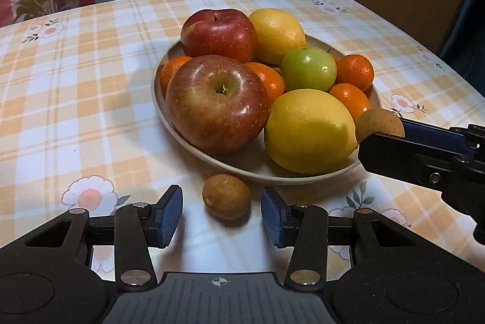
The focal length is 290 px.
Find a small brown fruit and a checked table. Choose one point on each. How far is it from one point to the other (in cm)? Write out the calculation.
Small brown fruit: pixel (226, 197), depth ≈ 15.8 cm
Checked table: pixel (34, 102), depth ≈ 23.1 cm
Offset in the image plane ≈ 18.9 cm
Depth offset = 23.1 - 15.8 = 7.3 cm
Total distance = √(offset in the image plane² + depth offset²) = √(18.9² + 7.3²) = 20.3 cm
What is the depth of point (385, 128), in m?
0.121
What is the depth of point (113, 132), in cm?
21.6
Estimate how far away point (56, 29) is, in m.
0.327
